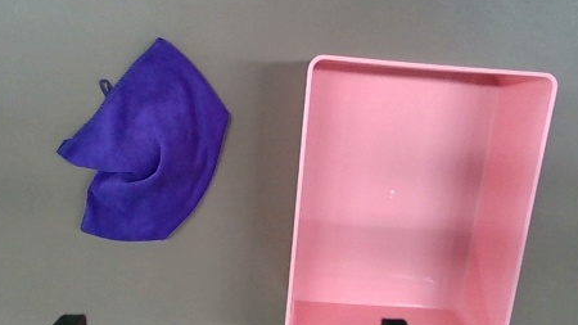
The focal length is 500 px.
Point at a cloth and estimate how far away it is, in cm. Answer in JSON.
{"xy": [152, 143], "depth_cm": 56.3}
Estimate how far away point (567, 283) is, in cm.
62.5
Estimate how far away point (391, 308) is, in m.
0.624
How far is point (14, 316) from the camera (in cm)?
63.3
